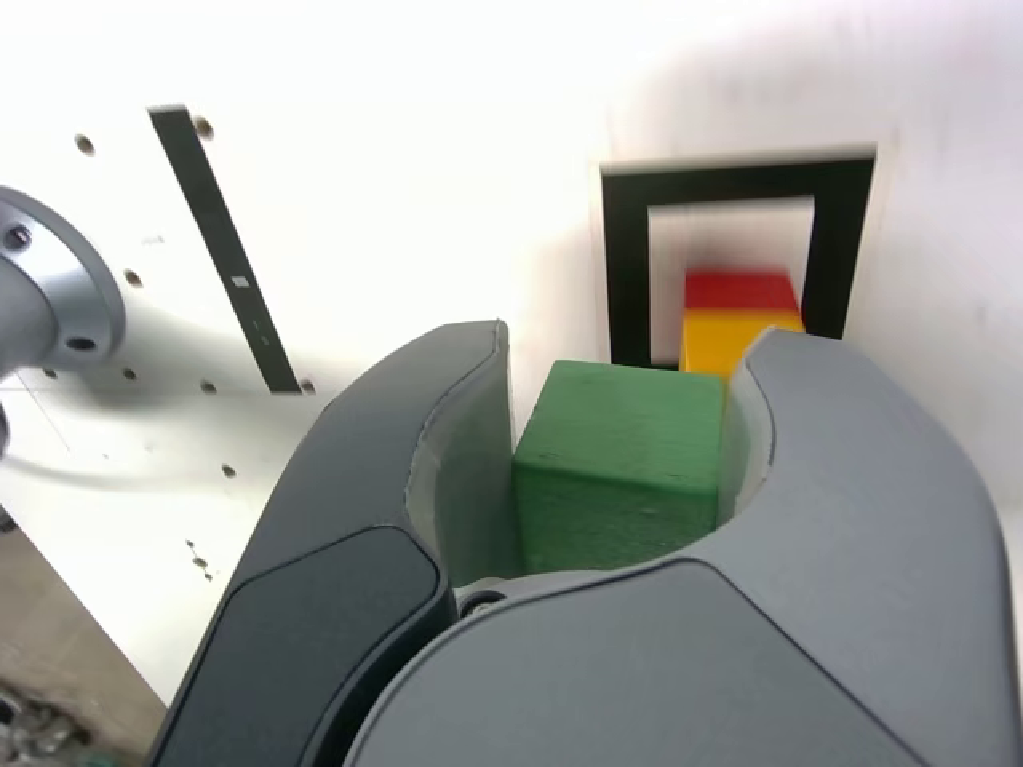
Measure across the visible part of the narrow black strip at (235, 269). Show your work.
True size ≈ 14.8 cm
Endpoints: (166, 108), (288, 392)
Apparent size = √((288 − 166)² + (392 − 108)²) = 309 px
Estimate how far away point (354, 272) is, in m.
0.291
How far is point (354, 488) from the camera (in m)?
0.080
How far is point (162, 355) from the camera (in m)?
0.348
